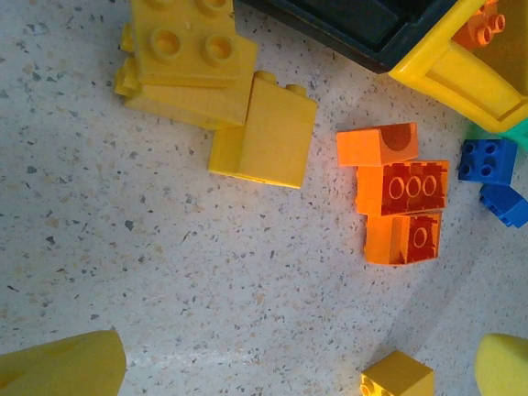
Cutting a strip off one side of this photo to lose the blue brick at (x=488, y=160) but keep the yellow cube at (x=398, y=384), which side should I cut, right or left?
Right
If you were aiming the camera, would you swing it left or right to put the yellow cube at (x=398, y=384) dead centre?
Right
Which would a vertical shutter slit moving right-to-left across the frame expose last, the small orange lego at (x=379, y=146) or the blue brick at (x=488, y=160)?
The small orange lego
